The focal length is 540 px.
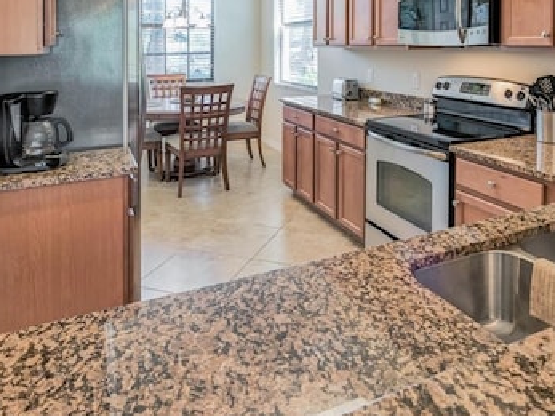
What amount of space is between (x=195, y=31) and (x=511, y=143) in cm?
591

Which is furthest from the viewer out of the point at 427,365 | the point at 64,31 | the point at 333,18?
the point at 333,18

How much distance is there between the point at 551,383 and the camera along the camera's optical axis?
591 mm

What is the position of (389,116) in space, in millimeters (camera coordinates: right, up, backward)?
(774, 634, -3664)

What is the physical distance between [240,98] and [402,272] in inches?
282

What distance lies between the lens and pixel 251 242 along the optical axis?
397cm

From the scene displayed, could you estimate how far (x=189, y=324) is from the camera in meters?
0.91

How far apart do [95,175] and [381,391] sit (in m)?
1.85

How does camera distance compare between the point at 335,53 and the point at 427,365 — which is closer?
the point at 427,365

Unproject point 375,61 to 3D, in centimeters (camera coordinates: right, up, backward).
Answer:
(82, 122, -444)

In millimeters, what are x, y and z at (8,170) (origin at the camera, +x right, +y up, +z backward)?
(-1076, 155, -2269)

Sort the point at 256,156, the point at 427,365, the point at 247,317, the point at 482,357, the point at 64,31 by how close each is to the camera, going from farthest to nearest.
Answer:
1. the point at 256,156
2. the point at 64,31
3. the point at 247,317
4. the point at 427,365
5. the point at 482,357

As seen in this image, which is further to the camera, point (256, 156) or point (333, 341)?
point (256, 156)

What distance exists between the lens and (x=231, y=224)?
4.35 meters

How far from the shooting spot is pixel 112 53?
2.77 m

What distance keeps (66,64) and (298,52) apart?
4518mm

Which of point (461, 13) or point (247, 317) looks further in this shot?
point (461, 13)

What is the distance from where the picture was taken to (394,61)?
416 cm

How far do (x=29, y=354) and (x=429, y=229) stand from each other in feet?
7.78

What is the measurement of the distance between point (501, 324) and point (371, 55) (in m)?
3.55

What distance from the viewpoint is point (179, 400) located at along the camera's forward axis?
711mm

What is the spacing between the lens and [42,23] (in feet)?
7.26

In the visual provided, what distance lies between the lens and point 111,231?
93.2 inches
